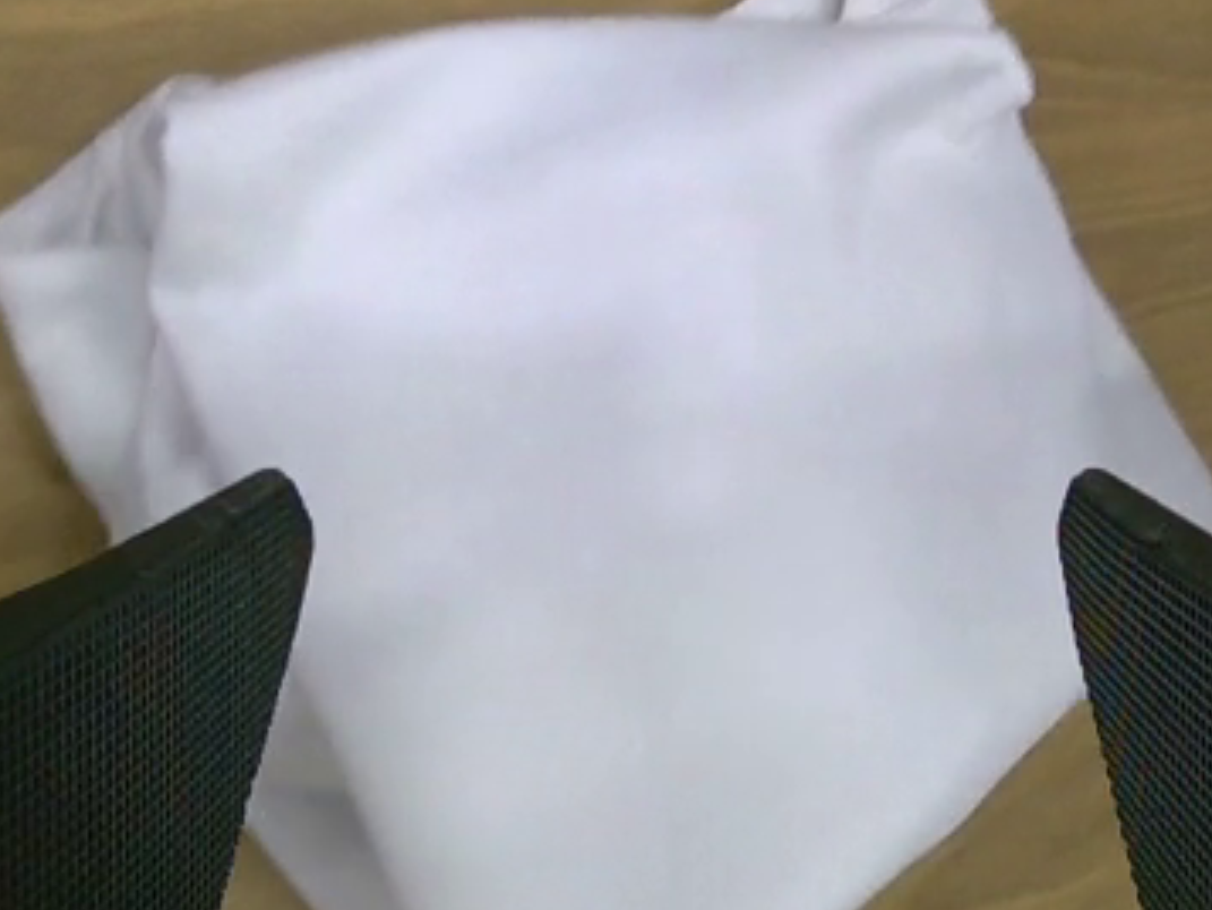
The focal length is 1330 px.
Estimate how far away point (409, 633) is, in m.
0.23
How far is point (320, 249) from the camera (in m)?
0.24
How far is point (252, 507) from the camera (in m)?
0.14
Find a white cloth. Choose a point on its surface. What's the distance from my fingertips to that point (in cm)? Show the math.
Where the fingertips would meet: pixel (675, 503), depth ~ 14.9 cm
White cloth: pixel (680, 361), depth ~ 28.0 cm
Ahead = object depth - fingertip depth = 28.0 - 14.9 = 13.1 cm
Right of the fingertips ~ -0.4 cm
Down from the fingertips ~ -1.3 cm
Total distance = sqrt(ahead**2 + right**2 + down**2) = sqrt(13.1**2 + (-0.4)**2 + (-1.3)**2) = 13.2 cm
